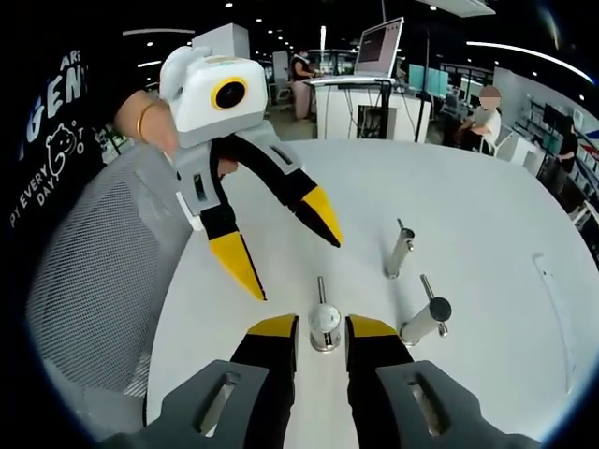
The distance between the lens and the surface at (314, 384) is 0.13 m.
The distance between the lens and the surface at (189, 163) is 0.12 m.
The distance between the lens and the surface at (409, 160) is 0.40 m.
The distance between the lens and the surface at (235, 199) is 0.32 m.
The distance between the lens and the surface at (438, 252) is 0.22 m.
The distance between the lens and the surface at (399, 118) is 1.66 m.
